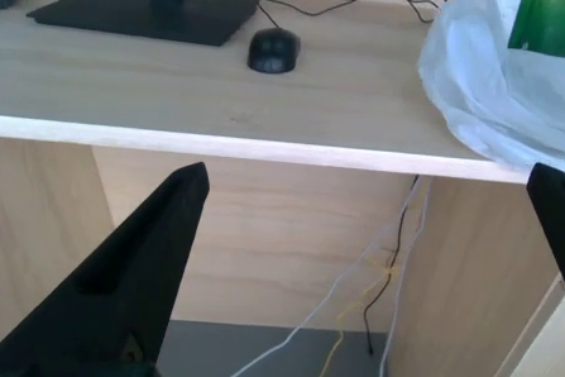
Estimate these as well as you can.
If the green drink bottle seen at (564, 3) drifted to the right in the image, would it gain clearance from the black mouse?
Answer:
yes
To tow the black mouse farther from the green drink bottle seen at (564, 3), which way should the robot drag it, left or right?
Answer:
left
